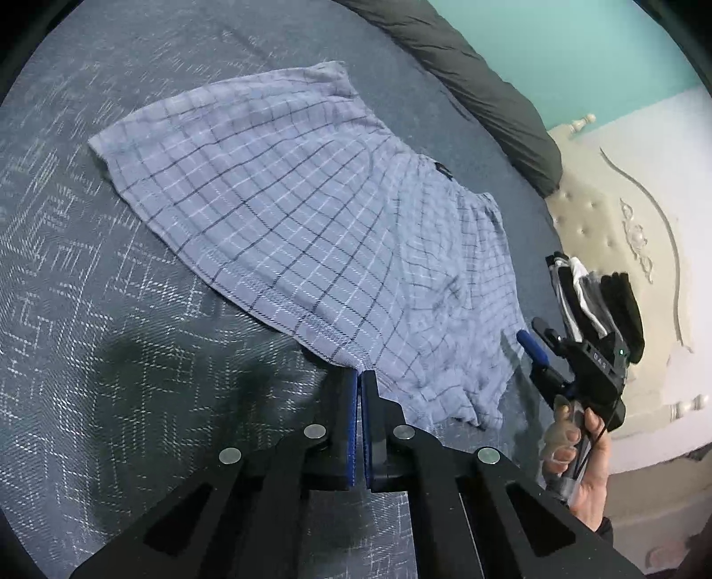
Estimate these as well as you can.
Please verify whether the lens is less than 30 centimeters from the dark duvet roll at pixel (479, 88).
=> Nope.
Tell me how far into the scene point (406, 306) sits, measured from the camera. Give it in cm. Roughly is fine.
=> The camera is 17 centimeters from point (406, 306).
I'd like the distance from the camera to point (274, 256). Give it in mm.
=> The camera is 121 millimeters from point (274, 256).
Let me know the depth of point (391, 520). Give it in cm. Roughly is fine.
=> Its depth is about 11 centimeters.
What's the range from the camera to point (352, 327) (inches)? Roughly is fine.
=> 5 inches.
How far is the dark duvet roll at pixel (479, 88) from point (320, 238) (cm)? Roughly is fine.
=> approx 88 centimeters
